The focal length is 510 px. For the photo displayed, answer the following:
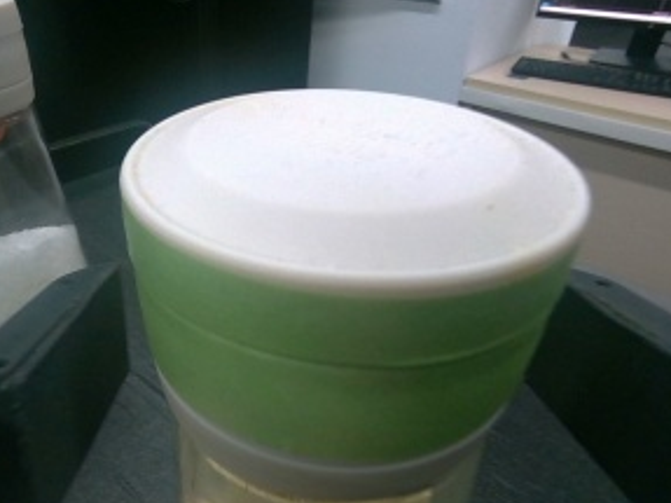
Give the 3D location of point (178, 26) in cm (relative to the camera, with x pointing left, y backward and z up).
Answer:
(41.6, -130.9, 59.5)

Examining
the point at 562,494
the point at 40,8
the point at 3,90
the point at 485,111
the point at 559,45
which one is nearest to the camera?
the point at 3,90

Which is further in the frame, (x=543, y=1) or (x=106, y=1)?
(x=543, y=1)

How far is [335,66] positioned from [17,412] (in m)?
1.62

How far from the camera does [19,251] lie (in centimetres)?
17.4

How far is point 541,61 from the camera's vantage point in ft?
4.53

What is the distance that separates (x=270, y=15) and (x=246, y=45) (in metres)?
0.11

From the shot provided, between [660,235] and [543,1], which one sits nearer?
[660,235]

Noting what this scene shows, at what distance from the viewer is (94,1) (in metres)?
1.14

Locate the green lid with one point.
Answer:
(347, 326)

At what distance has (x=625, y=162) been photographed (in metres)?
1.16

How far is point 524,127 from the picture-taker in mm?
1256

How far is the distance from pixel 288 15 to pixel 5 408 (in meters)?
1.59

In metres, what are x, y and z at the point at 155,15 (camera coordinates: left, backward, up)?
(0.459, -1.250, 0.602)

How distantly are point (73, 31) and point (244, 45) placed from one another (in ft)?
1.53

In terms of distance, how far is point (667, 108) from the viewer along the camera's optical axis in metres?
1.16

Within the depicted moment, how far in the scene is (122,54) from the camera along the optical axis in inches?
48.91

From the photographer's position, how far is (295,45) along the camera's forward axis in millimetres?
1550
